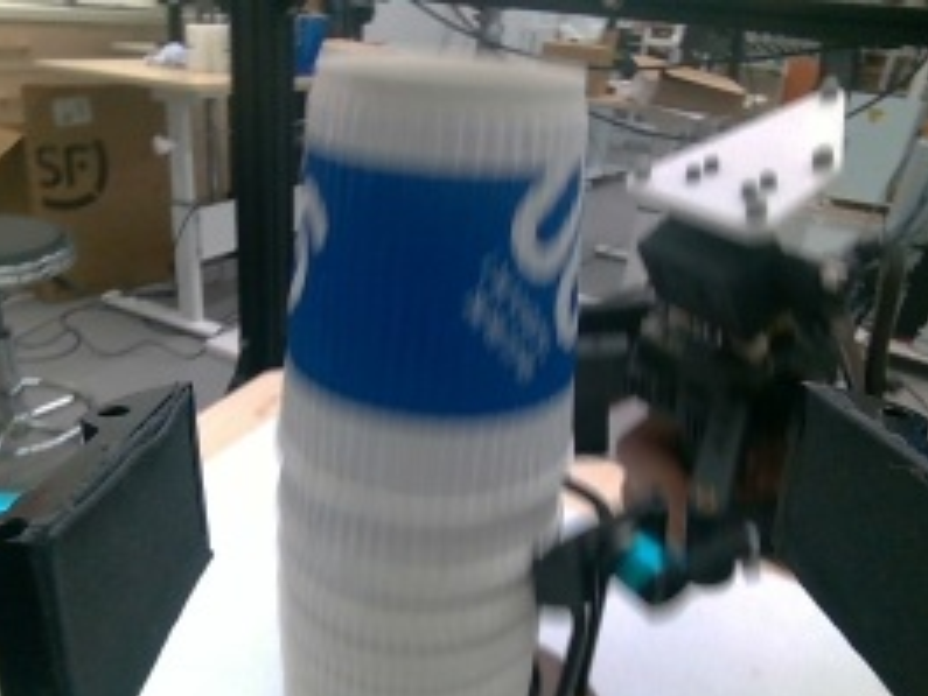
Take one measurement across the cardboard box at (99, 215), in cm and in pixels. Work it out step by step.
True span ≈ 61.5 cm
Edge pixels: (94, 90), (102, 289)
Apparent span = √((102 − 94)² + (289 − 90)²) = 199 px
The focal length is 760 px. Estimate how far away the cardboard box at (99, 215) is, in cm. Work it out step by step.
Distance = focal length × true span / apparent span = 760 × 61.5 / 199 = 234.9 cm
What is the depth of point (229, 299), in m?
2.54
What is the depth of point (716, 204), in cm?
20.9
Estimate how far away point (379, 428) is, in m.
0.17
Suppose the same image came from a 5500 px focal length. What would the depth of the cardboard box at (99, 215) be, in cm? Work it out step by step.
Distance = focal length × true span / apparent span = 5500 × 61.5 / 199 = 1699.7 cm
